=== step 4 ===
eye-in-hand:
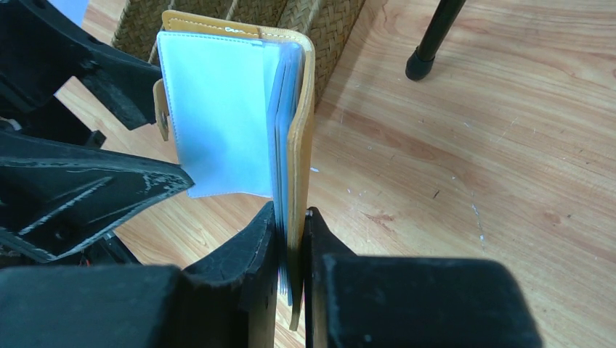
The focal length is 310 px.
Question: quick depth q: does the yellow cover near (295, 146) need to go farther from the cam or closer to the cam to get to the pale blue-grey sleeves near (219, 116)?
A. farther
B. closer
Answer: A

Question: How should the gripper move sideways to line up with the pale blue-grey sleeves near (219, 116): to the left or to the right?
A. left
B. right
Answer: A

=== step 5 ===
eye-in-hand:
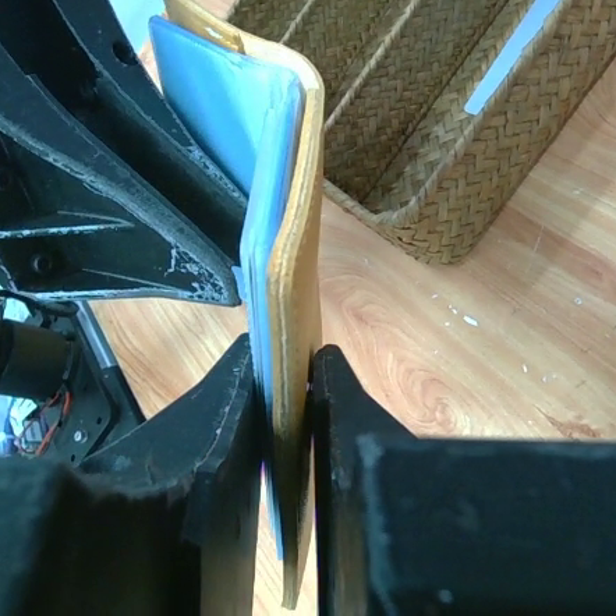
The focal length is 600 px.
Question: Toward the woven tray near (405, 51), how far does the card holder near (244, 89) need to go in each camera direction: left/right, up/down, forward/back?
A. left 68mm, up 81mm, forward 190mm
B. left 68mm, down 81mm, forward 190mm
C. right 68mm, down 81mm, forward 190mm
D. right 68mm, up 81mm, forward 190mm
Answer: D

